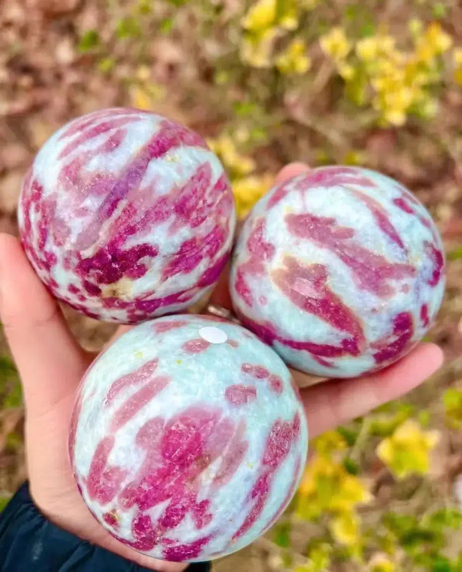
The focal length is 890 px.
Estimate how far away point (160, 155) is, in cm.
24.2
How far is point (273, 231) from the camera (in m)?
0.25
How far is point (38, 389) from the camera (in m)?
0.28
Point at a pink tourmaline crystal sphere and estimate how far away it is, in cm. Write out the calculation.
Location: (187, 438)
Edges: (172, 560), (203, 316)
Span in the image = sqrt((203 - 172)^2 + (560 - 316)^2) = 246 px
Actual span: about 6.3 cm
Distance = focal length * actual span / span in the image = 890 * 6.3 / 246 = 22.8 cm
